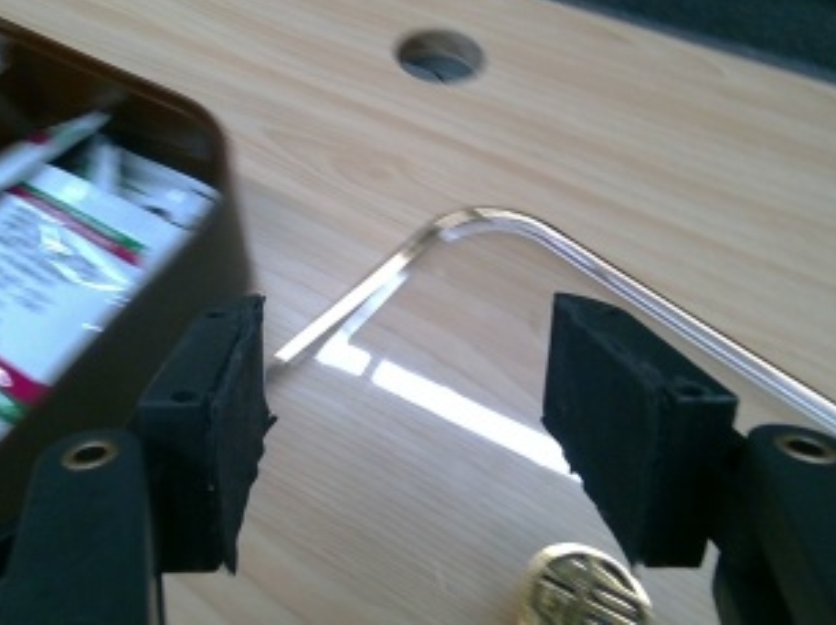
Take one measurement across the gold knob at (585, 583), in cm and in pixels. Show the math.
Actual size ≈ 3.0 cm
Opposite edges: (527, 583), (640, 583)
Size in the image = 640 - 527 = 113 px
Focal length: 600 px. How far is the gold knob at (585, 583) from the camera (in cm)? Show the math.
Distance = focal length · actual size / size in the image = 600 · 3.0 / 113 = 15.9 cm
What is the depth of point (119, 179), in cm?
21.6
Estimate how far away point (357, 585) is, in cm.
18.3
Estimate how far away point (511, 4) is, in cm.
35.8
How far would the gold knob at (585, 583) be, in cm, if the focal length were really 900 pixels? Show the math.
Distance = focal length · actual size / size in the image = 900 · 3.0 / 113 = 23.9 cm
